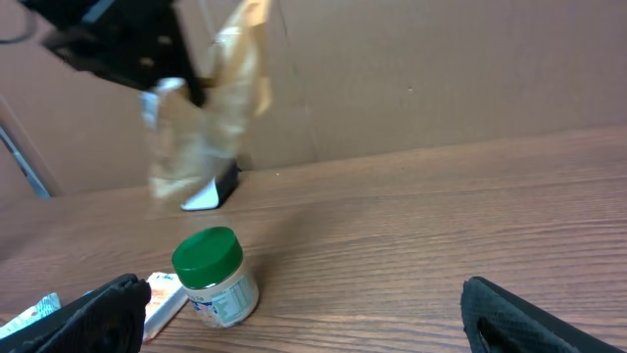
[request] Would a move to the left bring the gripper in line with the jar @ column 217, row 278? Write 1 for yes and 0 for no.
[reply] 1
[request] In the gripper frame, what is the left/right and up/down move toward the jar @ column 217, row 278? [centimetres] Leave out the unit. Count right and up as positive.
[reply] (-8.9, -14.0)
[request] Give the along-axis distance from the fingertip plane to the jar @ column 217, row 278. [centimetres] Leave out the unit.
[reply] 15.7
